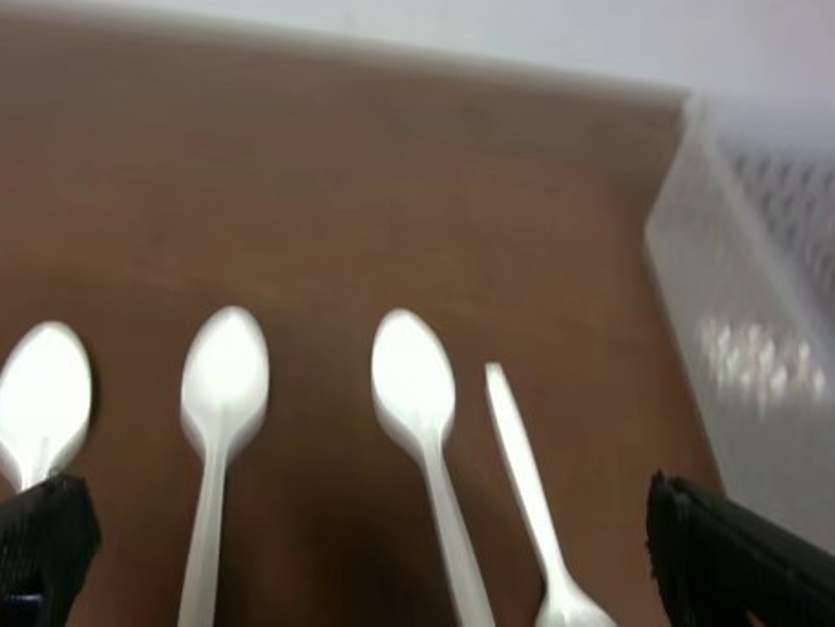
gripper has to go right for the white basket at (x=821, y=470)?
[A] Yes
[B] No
A
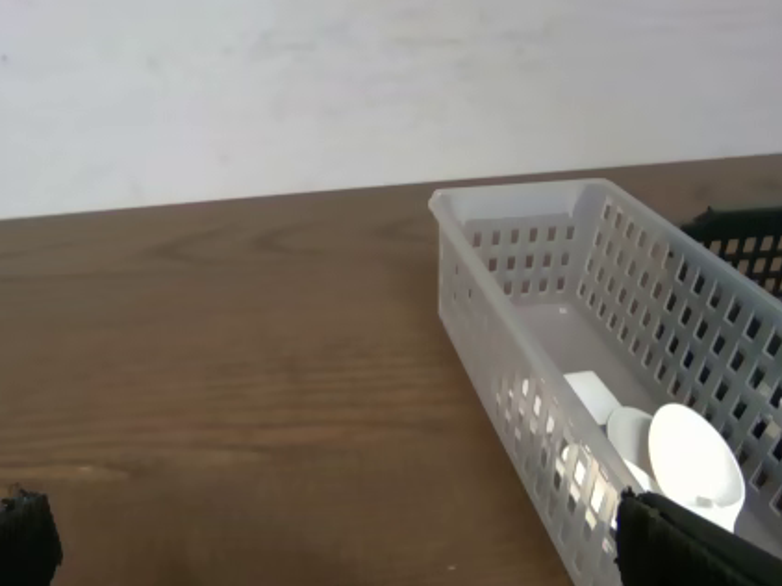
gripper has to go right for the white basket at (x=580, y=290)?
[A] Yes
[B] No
A
